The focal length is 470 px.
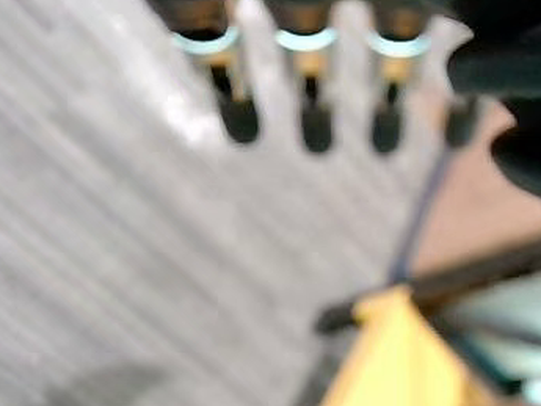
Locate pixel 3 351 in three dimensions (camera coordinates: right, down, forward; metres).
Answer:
(-0.293, 0.167, 0.560)

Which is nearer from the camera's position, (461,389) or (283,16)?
(283,16)

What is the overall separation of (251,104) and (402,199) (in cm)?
90.0

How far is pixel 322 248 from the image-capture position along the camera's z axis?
0.854m

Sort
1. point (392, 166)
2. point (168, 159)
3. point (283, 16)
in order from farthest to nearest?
point (392, 166) > point (168, 159) > point (283, 16)

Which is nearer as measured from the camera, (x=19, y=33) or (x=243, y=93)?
(x=243, y=93)

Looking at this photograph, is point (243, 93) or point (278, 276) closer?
point (243, 93)

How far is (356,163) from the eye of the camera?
3.222ft

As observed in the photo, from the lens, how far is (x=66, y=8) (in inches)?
28.93

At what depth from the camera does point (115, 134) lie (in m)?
0.716

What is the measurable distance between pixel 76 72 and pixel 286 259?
40.9cm

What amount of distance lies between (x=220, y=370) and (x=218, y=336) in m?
0.049

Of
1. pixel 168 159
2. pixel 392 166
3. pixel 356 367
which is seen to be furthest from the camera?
pixel 392 166

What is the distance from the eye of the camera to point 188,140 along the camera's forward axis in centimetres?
77.8

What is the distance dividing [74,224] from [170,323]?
0.582ft

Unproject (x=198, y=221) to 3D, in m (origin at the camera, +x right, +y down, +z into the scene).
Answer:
(-0.107, 0.030, 0.743)

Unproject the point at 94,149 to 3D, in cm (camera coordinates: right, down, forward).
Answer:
(-23.5, -7.0, 69.3)

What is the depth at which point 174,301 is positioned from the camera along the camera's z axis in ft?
2.235

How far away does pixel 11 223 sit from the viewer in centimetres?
61.0

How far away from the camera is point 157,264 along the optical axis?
686 mm

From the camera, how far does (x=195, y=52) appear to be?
13.8cm

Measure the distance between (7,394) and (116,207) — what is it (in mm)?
257

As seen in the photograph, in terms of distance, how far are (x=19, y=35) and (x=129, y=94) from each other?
14.4 centimetres
